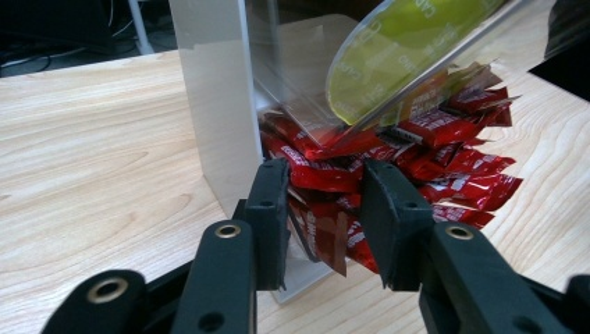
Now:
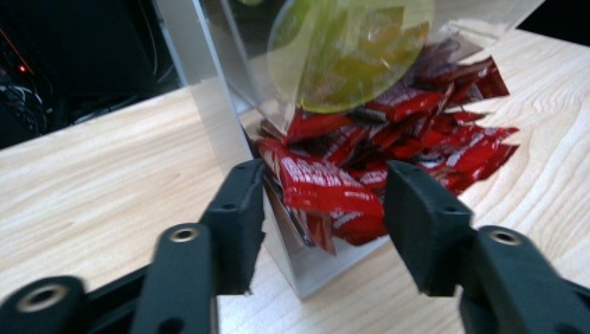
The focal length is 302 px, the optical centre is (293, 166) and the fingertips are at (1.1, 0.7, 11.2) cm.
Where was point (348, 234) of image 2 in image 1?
[363, 256]
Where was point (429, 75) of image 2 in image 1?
[459, 100]
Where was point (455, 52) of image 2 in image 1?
[485, 80]
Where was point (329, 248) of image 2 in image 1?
[337, 266]
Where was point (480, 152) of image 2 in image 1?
[483, 180]
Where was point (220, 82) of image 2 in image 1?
[245, 69]
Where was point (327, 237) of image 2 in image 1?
[337, 255]
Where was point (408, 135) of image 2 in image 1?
[430, 159]
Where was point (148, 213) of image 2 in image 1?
[108, 194]
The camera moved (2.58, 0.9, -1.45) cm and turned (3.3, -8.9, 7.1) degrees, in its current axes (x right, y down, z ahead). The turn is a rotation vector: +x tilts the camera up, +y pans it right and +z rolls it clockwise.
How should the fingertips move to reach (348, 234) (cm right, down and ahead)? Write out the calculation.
In image 1: (363, 256)
Lens distortion: small
Without the rotation = (363, 256) rotated by (-3.3, 8.9, -7.1) degrees = (429, 268)
Parallax in x = 429 − 348 = 81 px
Pixels from centre = 429 − 293 = 136 px
Depth = (focal length × move right − pixels from centre × move ahead) / parallax = (302 × 2.58 − 136 × (-1.45)) / 81 = (779.16 − (-197.2)) / 81 = 976.36 / 81 = 12.1 cm
Right of the camera = (x − centre x) × depth / focal length = (348 − 293) × 12.1 / 302 = 2.2 cm
Down from the camera = (y − centre y) × depth / focal length = (234 − 166) × 12.1 / 302 = 2.7 cm
Offset = (right, down, depth) − fingertips = (2.2, 2.7, 12.1) − (1.1, 0.7, 11.2) = (1.1, 2.0, 0.9) cm
Between the fingers? no
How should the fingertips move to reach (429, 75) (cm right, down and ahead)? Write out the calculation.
In image 1: (459, 100)
Lens distortion: small
Without the rotation = (459, 100) rotated by (-3.3, 8.9, -7.1) degrees = (514, 87)
Parallax in x = 514 − 429 = 85 px
Pixels from centre = 514 − 293 = 221 px
Depth = (focal length × move right − pixels from centre × move ahead) / parallax = (302 × 2.58 − 221 × (-1.45)) / 85 = (779.16 − (-320.45)) / 85 = 1099.61 / 85 = 12.9 cm
Right of the camera = (x − centre x) × depth / focal length = (429 − 293) × 12.9 / 302 = 5.8 cm
Down from the camera = (y − centre y) × depth / focal length = (75 − 166) × 12.9 / 302 = -3.9 cm
Offset = (right, down, depth) − fingertips = (5.8, -3.9, 12.9) − (1.1, 0.7, 11.2) = (4.7, -4.6, 1.7) cm
Between the fingers? no
